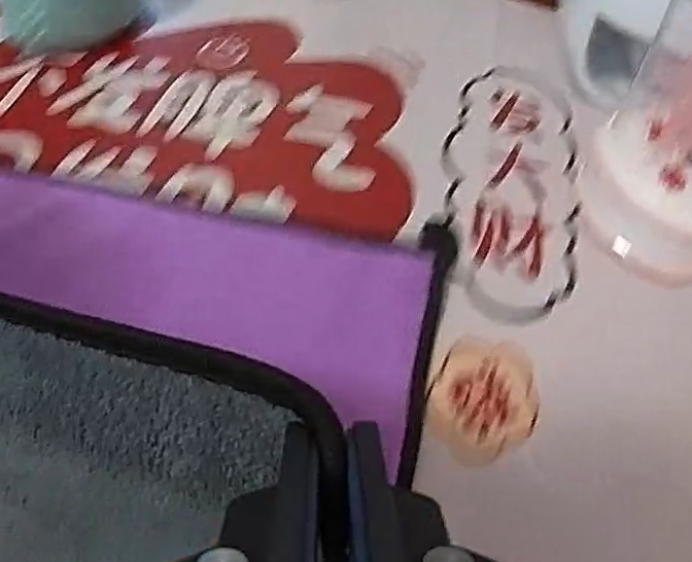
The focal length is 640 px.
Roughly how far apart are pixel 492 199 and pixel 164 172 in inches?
7.32

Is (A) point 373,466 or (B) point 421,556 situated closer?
(B) point 421,556

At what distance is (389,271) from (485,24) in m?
0.30

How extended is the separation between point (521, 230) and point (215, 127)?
18.9cm

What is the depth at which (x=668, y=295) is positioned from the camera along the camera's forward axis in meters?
0.32

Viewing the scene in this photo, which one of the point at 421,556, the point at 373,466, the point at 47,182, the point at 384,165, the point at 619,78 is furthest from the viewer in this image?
the point at 619,78

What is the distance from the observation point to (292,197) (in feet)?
1.10

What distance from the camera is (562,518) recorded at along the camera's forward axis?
0.24 meters

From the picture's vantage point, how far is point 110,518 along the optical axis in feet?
0.56

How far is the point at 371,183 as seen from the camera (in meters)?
0.35

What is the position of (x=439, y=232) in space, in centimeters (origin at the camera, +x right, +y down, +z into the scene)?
(4.9, -2.6, 32.8)

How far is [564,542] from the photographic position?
9.10 inches

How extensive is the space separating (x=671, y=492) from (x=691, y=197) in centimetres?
15.7

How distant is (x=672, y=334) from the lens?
0.30m

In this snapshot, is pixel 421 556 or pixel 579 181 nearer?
pixel 421 556

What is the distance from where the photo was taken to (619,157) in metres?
0.32

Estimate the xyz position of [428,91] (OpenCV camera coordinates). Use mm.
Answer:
(57, -129, 412)

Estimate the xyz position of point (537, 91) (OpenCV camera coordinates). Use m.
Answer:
(0.139, -0.137, 0.429)

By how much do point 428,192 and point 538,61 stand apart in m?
0.19

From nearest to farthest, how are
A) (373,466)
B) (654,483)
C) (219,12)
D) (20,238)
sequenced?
(373,466) → (654,483) → (20,238) → (219,12)

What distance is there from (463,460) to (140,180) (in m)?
0.22

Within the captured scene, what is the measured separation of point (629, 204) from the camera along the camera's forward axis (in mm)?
311

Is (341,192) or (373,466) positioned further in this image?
(341,192)
